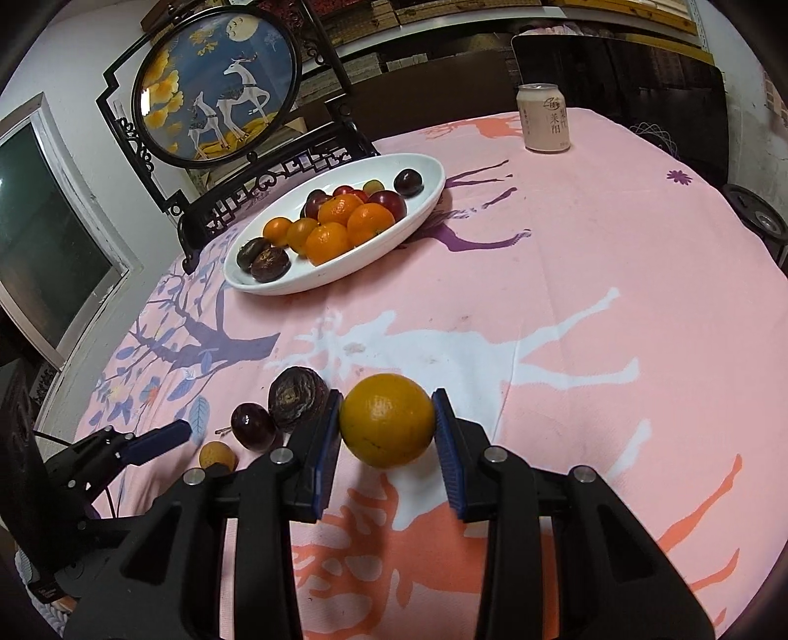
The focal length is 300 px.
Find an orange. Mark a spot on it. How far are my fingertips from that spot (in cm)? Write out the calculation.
Where the fingertips would meet: pixel (392, 405), depth ≈ 12.9 cm
Orange: pixel (387, 419), depth ≈ 9.8 cm
Ahead = object depth - fingertip depth = 9.8 - 12.9 = -3.1 cm
Right of the fingertips ≈ -0.2 cm
Down from the fingertips ≈ -0.4 cm
Total distance = √(ahead² + right² + down²) = √((-3.1)² + (-0.2)² + (-0.4)²) = 3.1 cm
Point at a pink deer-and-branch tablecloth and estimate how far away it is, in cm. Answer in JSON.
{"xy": [566, 305], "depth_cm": 15.9}
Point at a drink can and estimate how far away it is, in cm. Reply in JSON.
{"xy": [544, 117], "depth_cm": 27.0}
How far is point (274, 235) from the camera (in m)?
0.30
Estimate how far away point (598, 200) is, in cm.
21.0
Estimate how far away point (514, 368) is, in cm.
14.8
